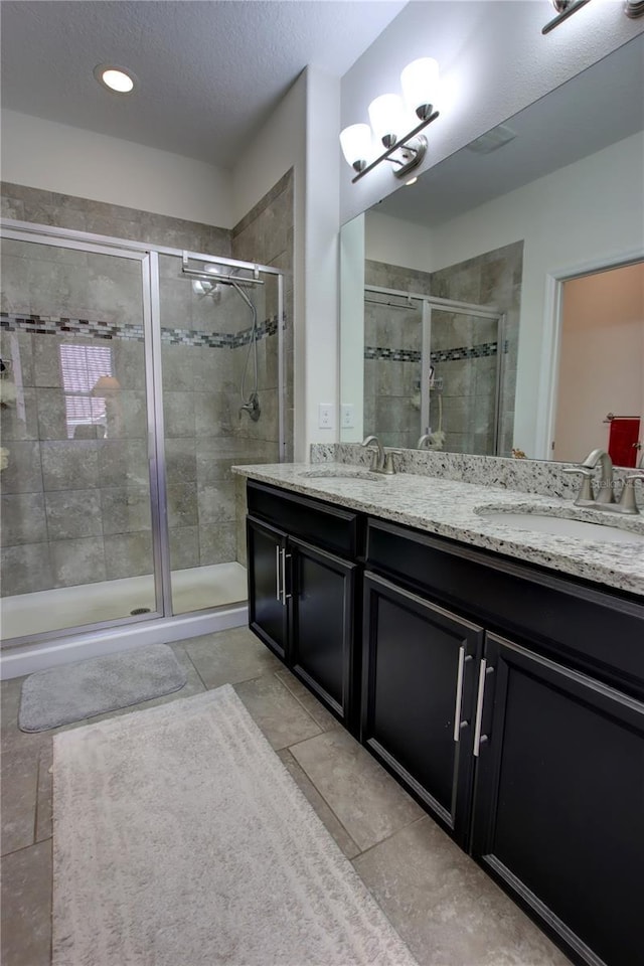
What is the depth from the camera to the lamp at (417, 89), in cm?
169.3
